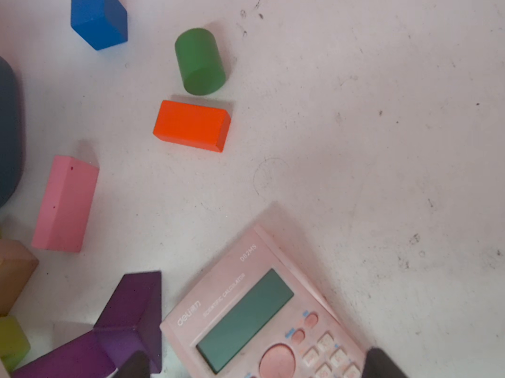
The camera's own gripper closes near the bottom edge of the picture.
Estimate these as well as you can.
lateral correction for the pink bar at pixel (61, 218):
left
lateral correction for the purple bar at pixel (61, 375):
left
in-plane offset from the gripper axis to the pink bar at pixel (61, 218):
left: 13.4 centimeters, then down: 2.7 centimeters
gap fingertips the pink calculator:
8.8 centimeters
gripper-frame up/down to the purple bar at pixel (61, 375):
down: 9.6 centimeters
